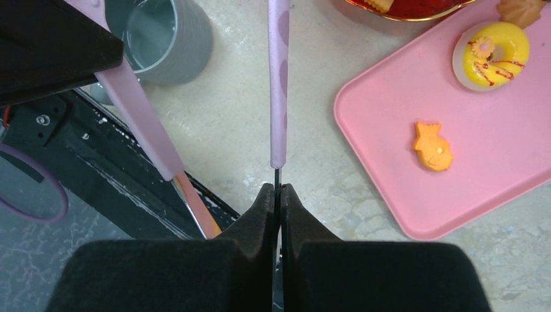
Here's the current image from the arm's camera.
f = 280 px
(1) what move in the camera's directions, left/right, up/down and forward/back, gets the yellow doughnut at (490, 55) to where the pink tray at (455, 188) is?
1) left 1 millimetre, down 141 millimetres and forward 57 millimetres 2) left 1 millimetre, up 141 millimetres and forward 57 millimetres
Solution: 1) left 1 millimetre, down 141 millimetres and forward 57 millimetres
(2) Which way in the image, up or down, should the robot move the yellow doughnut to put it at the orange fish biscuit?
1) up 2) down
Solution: 2) down
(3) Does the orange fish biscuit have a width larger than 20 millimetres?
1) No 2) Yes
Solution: 2) Yes
